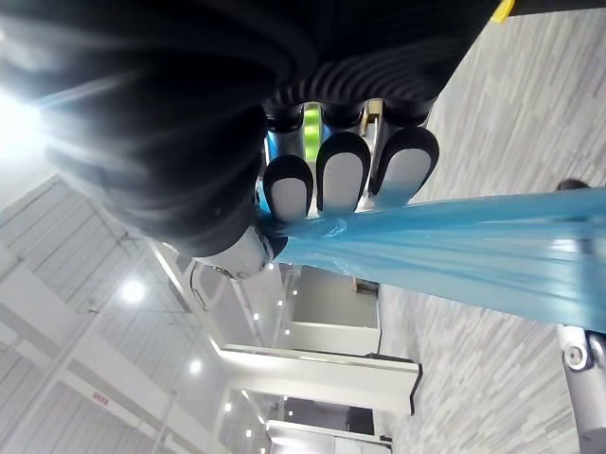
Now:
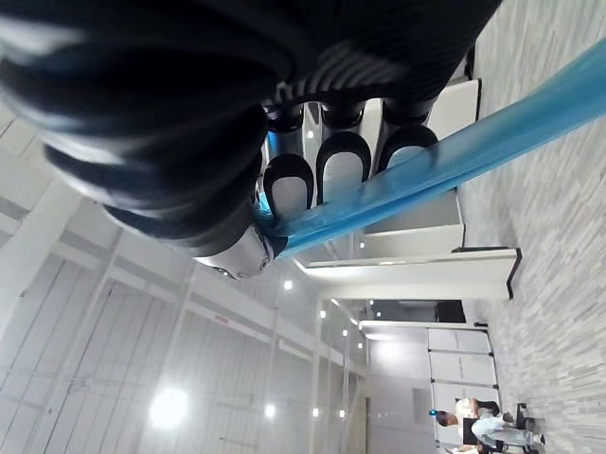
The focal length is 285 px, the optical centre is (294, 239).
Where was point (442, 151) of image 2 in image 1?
moved
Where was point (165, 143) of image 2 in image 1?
on the gripper
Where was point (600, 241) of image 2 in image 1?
[480, 373]
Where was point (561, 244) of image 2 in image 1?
[452, 368]
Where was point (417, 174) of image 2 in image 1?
moved
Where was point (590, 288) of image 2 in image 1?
[473, 417]
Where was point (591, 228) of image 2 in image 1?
[474, 358]
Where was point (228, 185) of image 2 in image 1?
on the gripper
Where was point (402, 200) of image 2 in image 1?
moved
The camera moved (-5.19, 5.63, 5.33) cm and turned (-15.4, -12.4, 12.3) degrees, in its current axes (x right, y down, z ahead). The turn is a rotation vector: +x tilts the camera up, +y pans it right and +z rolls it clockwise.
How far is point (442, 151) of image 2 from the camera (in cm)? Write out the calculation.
Same point in image 1: it moved, so can't triangulate
Estimated depth ≈ 10.2 cm
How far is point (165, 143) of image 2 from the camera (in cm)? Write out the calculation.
Same point in image 1: it moves with the camera, so can't triangulate
Estimated depth ≈ 4.8 cm
